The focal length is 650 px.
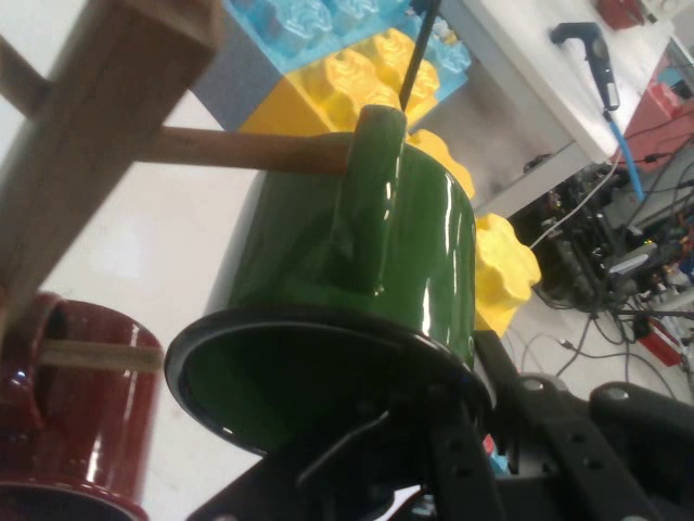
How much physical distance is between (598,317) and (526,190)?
1.023 metres

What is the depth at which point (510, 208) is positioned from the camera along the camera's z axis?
1413mm

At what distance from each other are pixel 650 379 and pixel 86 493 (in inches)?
94.11

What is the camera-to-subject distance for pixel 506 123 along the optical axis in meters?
2.558

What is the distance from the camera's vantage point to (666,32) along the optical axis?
7.566ft

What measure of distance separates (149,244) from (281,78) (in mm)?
463

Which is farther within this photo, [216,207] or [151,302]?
[216,207]

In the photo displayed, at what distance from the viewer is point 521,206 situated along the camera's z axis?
139.8 centimetres

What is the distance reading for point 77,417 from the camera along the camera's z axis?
0.867ft

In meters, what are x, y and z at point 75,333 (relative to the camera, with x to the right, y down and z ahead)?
(-0.117, 0.032, 0.283)

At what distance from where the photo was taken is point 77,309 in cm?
29.3

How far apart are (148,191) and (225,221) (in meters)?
0.065

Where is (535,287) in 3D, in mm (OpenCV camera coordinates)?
(573, 84, 2012)

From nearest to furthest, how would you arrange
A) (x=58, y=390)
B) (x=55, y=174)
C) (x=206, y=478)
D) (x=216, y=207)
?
(x=55, y=174), (x=58, y=390), (x=206, y=478), (x=216, y=207)

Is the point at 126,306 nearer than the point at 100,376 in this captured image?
No

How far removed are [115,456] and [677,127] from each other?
2928 millimetres

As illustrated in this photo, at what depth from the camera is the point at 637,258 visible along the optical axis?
1.966m

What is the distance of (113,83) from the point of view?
0.442 ft

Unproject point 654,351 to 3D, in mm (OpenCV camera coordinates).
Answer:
(1130, 338, 2441)

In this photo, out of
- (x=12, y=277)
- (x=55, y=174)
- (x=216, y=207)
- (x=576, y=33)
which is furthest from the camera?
(x=576, y=33)

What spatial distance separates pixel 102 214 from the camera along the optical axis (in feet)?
1.521

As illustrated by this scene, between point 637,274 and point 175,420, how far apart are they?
81.04 inches

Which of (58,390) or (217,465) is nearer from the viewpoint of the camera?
(58,390)
